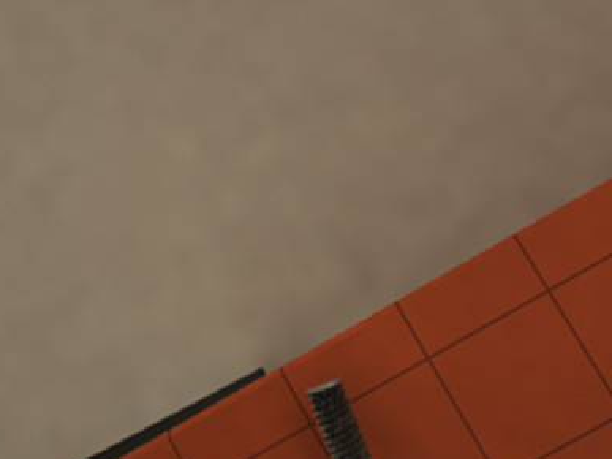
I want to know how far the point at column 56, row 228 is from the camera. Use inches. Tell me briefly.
I'd estimate 47.1 inches.
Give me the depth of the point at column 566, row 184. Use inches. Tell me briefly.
43.5 inches, roughly.
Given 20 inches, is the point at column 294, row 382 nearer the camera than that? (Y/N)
Y
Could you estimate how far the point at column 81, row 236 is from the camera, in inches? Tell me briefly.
Somewhere near 46.8 inches.
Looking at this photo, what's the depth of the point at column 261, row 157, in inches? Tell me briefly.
The depth is 46.0 inches.
